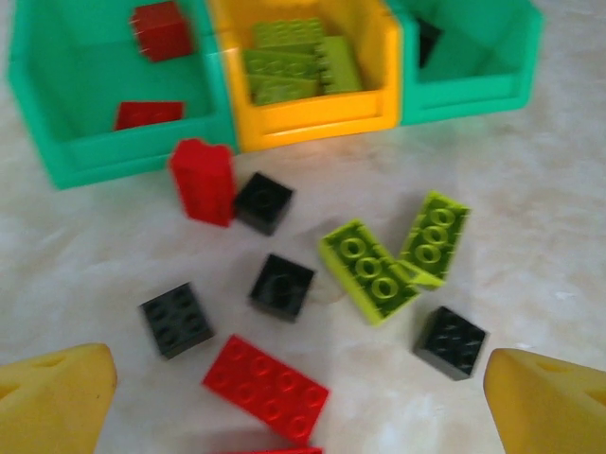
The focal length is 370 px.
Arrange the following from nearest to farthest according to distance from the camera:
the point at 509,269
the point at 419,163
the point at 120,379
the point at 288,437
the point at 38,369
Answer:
the point at 38,369 < the point at 288,437 < the point at 120,379 < the point at 509,269 < the point at 419,163

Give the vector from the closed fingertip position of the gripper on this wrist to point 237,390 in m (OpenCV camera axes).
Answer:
(-0.032, 0.049, 0.099)

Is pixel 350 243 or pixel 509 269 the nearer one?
pixel 350 243

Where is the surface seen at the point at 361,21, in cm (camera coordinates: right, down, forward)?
(4.9, -16.0, 28.3)

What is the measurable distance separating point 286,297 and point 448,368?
104 mm

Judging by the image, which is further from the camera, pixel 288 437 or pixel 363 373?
pixel 363 373

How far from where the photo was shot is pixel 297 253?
0.257m

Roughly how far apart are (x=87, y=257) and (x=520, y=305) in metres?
0.293

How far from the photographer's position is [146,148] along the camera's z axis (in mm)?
241

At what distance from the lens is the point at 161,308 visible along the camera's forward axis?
0.210 metres

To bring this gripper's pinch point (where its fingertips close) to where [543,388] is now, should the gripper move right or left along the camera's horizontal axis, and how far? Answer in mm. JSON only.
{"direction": "right", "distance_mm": 48}

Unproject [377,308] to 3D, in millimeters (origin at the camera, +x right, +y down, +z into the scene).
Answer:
(49, 48, 226)

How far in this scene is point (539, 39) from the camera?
0.285m

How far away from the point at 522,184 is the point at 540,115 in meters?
0.090

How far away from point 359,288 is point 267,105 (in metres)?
0.136

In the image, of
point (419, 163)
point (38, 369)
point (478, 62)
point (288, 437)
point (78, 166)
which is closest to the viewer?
point (38, 369)

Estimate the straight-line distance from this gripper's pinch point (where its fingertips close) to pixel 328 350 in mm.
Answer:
143

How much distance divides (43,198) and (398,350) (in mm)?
262

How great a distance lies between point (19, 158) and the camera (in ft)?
0.892

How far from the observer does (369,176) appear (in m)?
0.293

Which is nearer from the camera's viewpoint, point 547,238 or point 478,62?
point 547,238

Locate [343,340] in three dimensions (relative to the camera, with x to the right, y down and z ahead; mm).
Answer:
(29, 69, 233)

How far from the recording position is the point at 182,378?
21.4 cm

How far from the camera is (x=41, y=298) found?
0.748ft

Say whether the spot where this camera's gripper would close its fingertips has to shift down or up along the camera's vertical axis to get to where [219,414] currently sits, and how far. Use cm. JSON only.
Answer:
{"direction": "down", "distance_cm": 6.9}

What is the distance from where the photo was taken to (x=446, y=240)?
0.251 meters

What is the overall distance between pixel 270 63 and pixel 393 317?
0.218m
